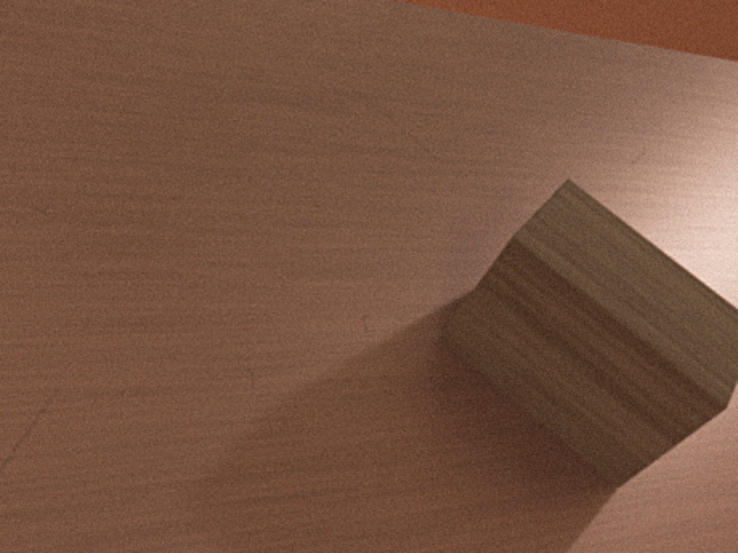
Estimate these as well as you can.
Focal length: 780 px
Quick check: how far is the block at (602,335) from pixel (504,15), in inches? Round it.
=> Close to 85 in.
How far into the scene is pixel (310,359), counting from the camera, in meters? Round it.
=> Close to 0.18 m.
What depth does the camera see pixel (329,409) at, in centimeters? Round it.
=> Its depth is about 17 cm.
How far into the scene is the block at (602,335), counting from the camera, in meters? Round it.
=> Looks like 0.17 m.
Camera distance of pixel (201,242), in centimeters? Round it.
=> The depth is 19 cm.
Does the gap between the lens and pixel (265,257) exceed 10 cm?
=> Yes.
